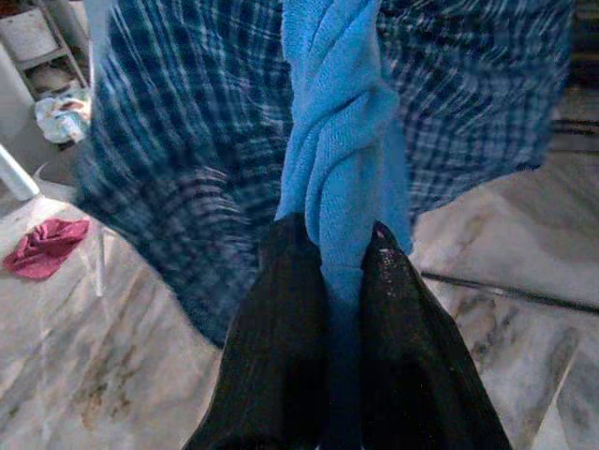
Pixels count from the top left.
How far from the camera would you say pixel [387, 251] is? Give it in mm. Answer in JSON. Answer: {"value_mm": 73}
I want to know how far pixel [156, 412] is from the camera. Give it in mm. Answer in JSON. Answer: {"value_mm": 792}
Estimate the camera's range to pixel [68, 310]. Give it in mm. Answer in JSON. Answer: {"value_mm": 1001}
Not the pixel distance, the real one: how far is pixel [554, 398] from pixel [156, 412]? Give it in mm. Answer in JSON. Answer: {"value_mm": 795}
depth of pixel [554, 398]
Give it in mm. Answer in JSON. Answer: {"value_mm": 735}
How far is pixel [74, 287] from where the picture was taken? Give it in mm. Answer in JSON. Answer: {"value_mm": 1056}
